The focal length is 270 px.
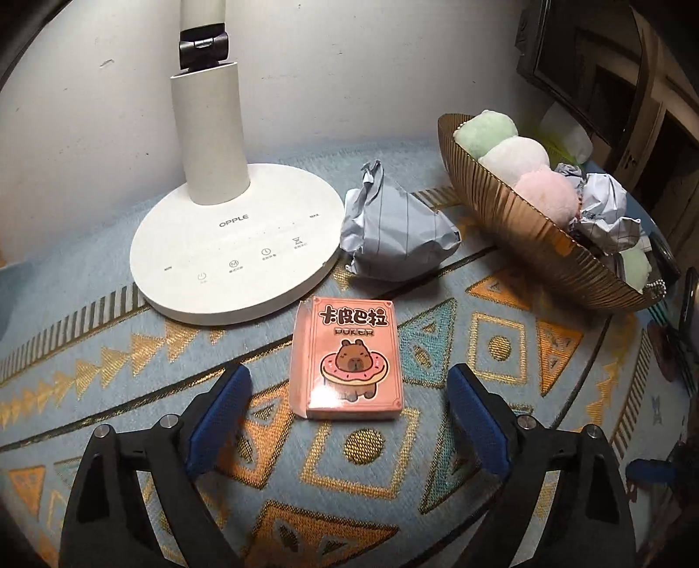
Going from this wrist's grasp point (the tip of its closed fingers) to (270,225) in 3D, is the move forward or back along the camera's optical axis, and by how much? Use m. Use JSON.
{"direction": "forward", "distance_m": 0.032}

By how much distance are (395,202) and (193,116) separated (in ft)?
0.441

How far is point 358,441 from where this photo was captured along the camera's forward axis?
0.107 m

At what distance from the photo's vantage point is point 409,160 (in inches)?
11.02

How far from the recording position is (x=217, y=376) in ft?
0.385

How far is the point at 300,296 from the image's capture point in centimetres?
14.4

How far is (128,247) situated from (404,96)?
1.066 ft

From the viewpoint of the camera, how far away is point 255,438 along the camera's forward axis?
0.336ft

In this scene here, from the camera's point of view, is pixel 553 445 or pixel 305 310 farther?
pixel 305 310

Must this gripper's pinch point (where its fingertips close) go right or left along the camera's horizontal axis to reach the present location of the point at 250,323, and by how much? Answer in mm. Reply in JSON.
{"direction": "left", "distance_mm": 52}

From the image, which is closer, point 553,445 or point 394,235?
point 553,445

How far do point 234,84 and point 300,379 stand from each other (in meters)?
0.175

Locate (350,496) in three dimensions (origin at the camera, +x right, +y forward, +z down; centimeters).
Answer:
(0.2, 9.1, 8.8)

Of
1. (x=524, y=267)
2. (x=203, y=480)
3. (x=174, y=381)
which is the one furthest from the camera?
(x=524, y=267)

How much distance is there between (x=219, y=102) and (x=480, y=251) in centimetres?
21.6

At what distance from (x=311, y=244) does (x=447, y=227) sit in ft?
0.254

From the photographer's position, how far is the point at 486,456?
0.067m

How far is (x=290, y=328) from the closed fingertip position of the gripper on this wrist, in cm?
3.4

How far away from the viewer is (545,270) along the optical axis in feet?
0.432

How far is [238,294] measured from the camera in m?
0.129

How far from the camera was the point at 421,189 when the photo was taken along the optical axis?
24.2 centimetres

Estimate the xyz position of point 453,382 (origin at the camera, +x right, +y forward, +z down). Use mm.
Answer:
(48, 109, 41)

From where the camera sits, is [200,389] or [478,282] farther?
[478,282]

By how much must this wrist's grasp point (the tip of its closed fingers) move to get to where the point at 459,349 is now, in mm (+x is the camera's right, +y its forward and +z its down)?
(64, 9, -2)

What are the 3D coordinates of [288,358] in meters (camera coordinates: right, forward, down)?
(-0.029, 0.129, 0.033)

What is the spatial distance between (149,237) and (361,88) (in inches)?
9.68

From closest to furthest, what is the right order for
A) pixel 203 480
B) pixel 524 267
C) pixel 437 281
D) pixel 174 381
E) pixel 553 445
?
pixel 553 445, pixel 203 480, pixel 174 381, pixel 437 281, pixel 524 267
